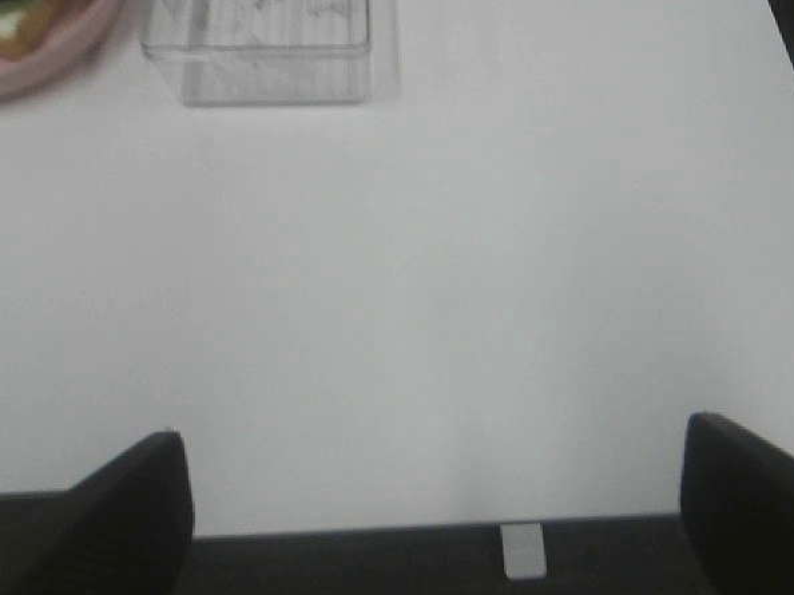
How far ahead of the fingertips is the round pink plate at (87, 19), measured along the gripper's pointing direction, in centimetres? Roughly 34.9 centimetres.
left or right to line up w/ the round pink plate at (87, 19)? Looks like left.
